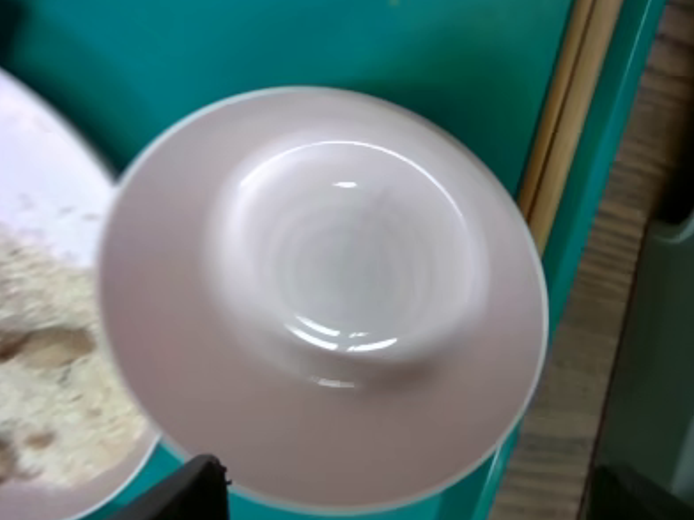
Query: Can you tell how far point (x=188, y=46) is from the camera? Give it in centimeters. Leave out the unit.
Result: 18.4
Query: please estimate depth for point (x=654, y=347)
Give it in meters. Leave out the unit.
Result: 0.162
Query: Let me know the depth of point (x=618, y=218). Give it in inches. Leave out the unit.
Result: 6.9
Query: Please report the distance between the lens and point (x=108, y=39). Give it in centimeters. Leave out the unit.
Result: 18.9
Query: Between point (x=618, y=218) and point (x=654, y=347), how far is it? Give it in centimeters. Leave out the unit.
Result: 4.2
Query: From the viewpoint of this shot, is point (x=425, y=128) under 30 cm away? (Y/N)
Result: Y.
